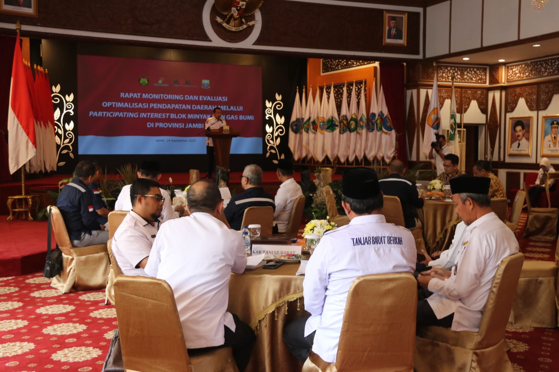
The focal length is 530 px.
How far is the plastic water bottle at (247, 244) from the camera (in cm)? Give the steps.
Opposite edges: (243, 228), (249, 256)
True size ≈ 18.7 cm
Size in the image = √((249 - 243)² + (256 - 228)²) = 29 px
Depth = focal length × true size / size in the image = 530 × 18.7 / 29 = 341.8 cm
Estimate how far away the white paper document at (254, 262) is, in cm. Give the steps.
Opposite edges: (246, 266), (266, 262)
True size ≈ 12.3 cm
Size in the image = √((266 - 246)² + (266 - 262)²) = 20 px
Depth = focal length × true size / size in the image = 530 × 12.3 / 20 = 325.9 cm
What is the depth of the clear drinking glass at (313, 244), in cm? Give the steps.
Opposite edges: (311, 233), (311, 255)
True size ≈ 13.8 cm
Size in the image = 255 - 233 = 22 px
Depth = focal length × true size / size in the image = 530 × 13.8 / 22 = 332.5 cm
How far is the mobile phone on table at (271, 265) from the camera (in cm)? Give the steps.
Opposite edges: (263, 265), (283, 263)
True size ≈ 12.5 cm
Size in the image = √((283 - 263)² + (265 - 263)²) = 20 px
Depth = focal length × true size / size in the image = 530 × 12.5 / 20 = 331.2 cm
